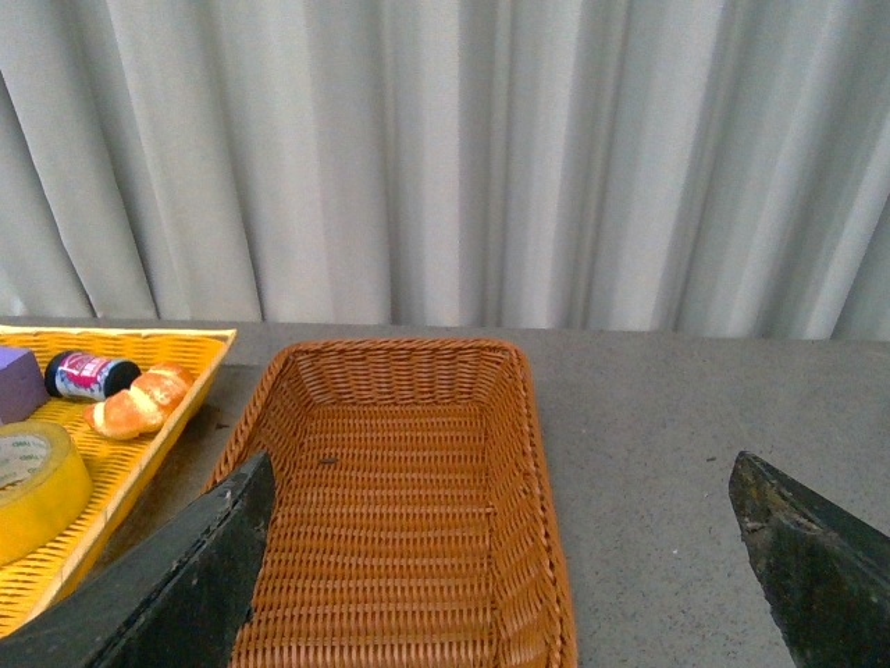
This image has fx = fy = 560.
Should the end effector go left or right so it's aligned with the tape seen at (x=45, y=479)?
Left.
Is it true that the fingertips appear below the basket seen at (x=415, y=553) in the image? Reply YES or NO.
NO.
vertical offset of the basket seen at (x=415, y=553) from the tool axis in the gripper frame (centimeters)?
26.7 cm down.
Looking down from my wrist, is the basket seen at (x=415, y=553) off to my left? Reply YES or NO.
YES.
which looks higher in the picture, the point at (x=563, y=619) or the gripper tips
The gripper tips.
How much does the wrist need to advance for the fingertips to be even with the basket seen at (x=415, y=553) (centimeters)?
Roughly 19.6 cm.
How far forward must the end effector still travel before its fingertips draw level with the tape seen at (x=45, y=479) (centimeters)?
Roughly 22.5 cm.
